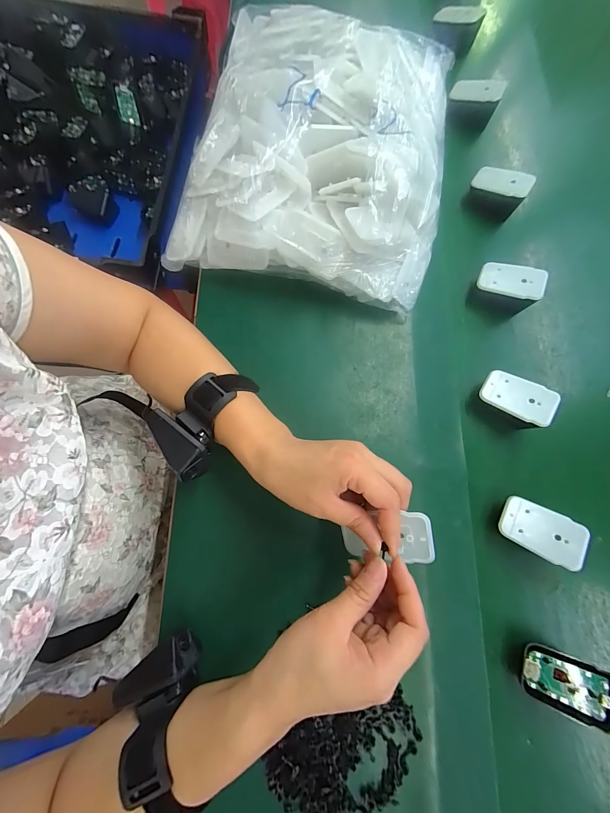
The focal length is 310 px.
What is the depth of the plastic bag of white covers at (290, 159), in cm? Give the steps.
Opposite edges: (350, 16), (289, 276)
Physical span ≈ 30.0 cm
Span in the image = √((350 - 289)² + (276 - 16)²) = 267 px
Distance = focal length · physical span / span in the image = 310 · 30.0 / 267 = 34.8 cm
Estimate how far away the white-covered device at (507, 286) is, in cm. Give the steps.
Opposite edges: (469, 290), (545, 290)
Physical span ≈ 9.1 cm
Span in the image = 545 - 469 = 76 px
Distance = focal length · physical span / span in the image = 310 · 9.1 / 76 = 37.1 cm
